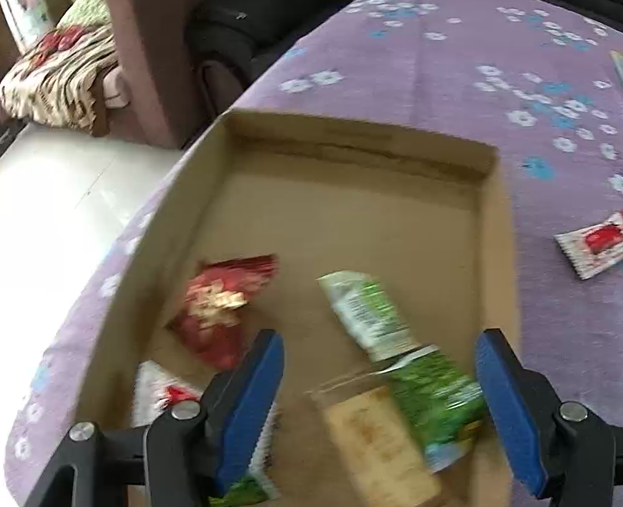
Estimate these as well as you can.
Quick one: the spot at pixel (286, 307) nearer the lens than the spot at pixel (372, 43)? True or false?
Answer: true
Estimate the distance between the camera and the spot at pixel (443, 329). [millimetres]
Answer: about 206 mm
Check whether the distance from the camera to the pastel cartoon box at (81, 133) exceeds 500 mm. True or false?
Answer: not in the image
